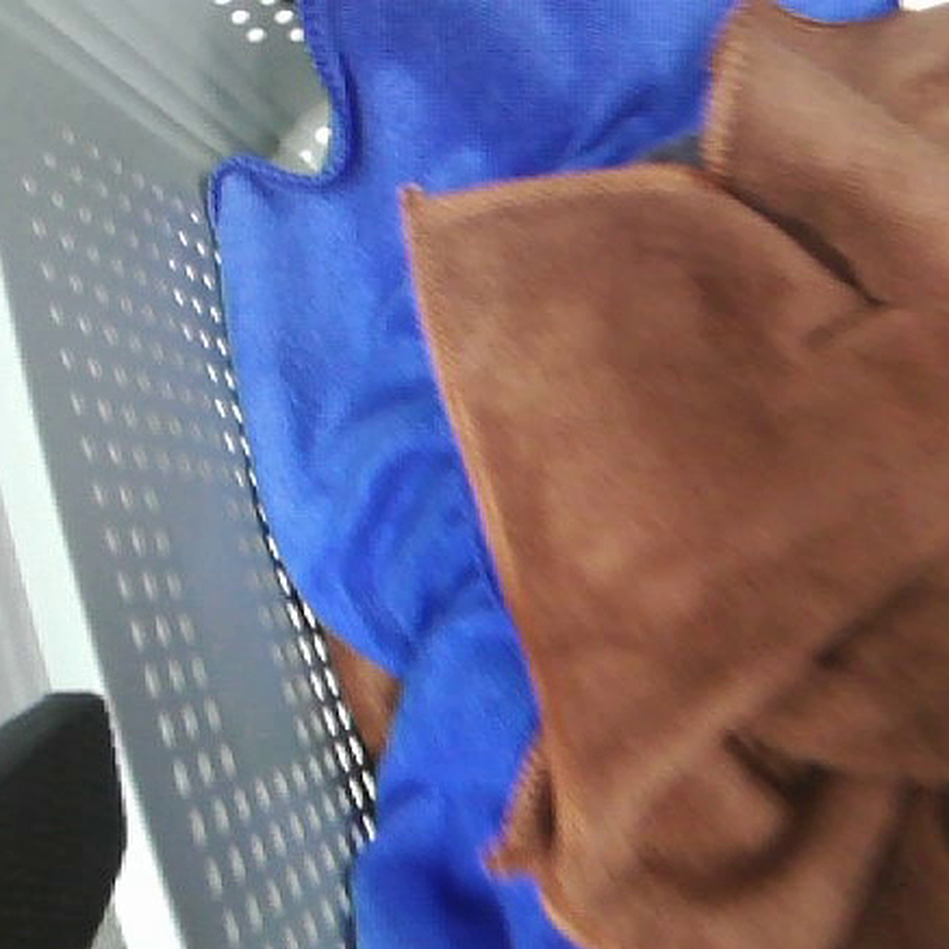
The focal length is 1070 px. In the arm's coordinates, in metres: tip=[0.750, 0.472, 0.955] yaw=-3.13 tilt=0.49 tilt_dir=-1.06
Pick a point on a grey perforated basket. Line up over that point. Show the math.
Grey perforated basket: pixel (122, 435)
Spot straight below the gripper: (657, 649)
Error right in the picture ≈ -0.121 m
Error up in the picture ≈ 0.047 m
Picture right, in the arm's axes = (cos(yaw), sin(yaw)) = (cos(-3.13), sin(-3.13)) = (-1.000, -0.012)
Picture up, in the arm's axes = (-sin(yaw), cos(yaw)) = (0.012, -1.000)
Move = error right · picture right + error up · picture up = -0.121 · (-1.000, -0.012) + 0.047 · (0.012, -1.000) = (0.122, -0.046) m
Goal = tip + move = (0.750, 0.472) + (0.122, -0.046) = (0.872, 0.426) m
Length of the move = √(0.122² + (-0.046)²) = 0.130 m
Lined up before the move (within 0.02 m)? 0.130 ≥ 0.02, so no
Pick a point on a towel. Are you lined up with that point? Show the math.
Towel: pixel (750, 543)
Spot straight below the gripper: (657, 649)
Error right in the picture ≈ 0.020 m
Error up in the picture ≈ 0.025 m
Picture right, in the arm's axes = (cos(yaw), sin(yaw)) = (cos(-3.13), sin(-3.13)) = (-1.000, -0.012)
Picture up, in the arm's axes = (-sin(yaw), cos(yaw)) = (0.012, -1.000)
Move = error right · picture right + error up · picture up = 0.020 · (-1.000, -0.012) + 0.025 · (0.012, -1.000) = (-0.020, -0.025) m
Goal = tip + move = (0.750, 0.472) + (-0.020, -0.025) = (0.730, 0.447) m
Length of the move = √((-0.020)² + (-0.025)²) = 0.032 m
Lined up (within 0.02 m)? 0.032 ≥ 0.02, so no
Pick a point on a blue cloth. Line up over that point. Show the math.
Blue cloth: pixel (381, 435)
Spot straight below the gripper: (657, 649)
Error right in the picture ≈ -0.080 m
Error up in the picture ≈ 0.053 m
Picture right, in the arm's axes = (cos(yaw), sin(yaw)) = (cos(-3.13), sin(-3.13)) = (-1.000, -0.012)
Picture up, in the arm's axes = (-sin(yaw), cos(yaw)) = (0.012, -1.000)
Move = error right · picture right + error up · picture up = -0.080 · (-1.000, -0.012) + 0.053 · (0.012, -1.000) = (0.081, -0.052) m
Goal = tip + move = (0.750, 0.472) + (0.081, -0.052) = (0.831, 0.420) m
Length of the move = √(0.081² + (-0.052)²) = 0.096 m
Lined up before the move (within 0.02 m)? 0.096 ≥ 0.02, so no
